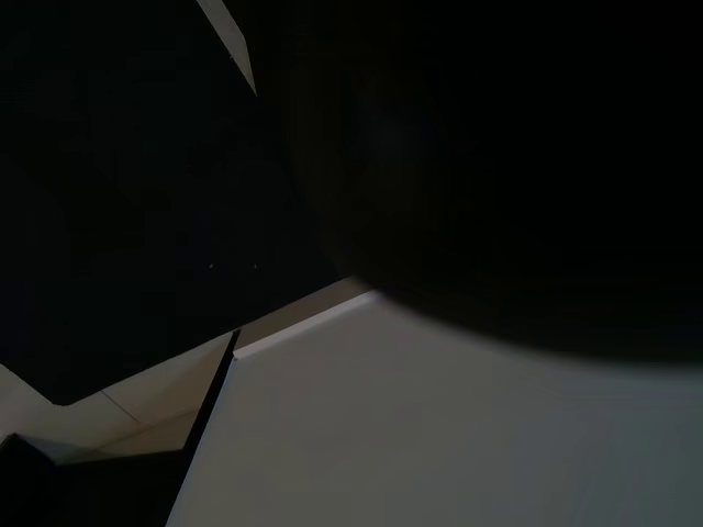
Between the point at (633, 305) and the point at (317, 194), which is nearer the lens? the point at (633, 305)
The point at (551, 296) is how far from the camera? about 10.5 centimetres
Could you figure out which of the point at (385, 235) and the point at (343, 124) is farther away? the point at (343, 124)
